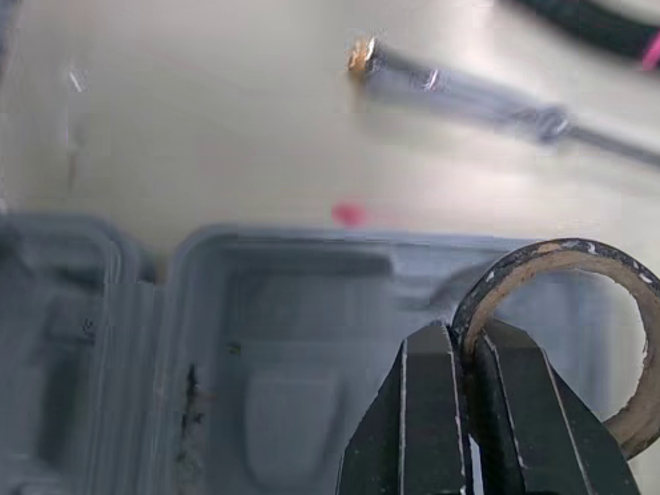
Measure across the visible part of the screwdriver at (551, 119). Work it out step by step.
Actual size ≈ 1.5 cm
Edge pixels: (542, 146), (557, 104)
Size in pixels = √((557 − 542)² + (146 − 104)²) = 45 px
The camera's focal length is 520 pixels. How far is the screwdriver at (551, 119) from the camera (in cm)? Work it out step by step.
Distance from the camera = focal length × actual size / size in pixels = 520 × 1.5 / 45 = 17.3 cm
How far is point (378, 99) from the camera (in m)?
0.177
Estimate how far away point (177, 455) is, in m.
0.142
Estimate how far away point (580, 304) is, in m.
0.152
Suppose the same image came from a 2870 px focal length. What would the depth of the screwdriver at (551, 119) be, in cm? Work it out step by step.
Distance from the camera = focal length × actual size / size in pixels = 2870 × 1.5 / 45 = 95.7 cm
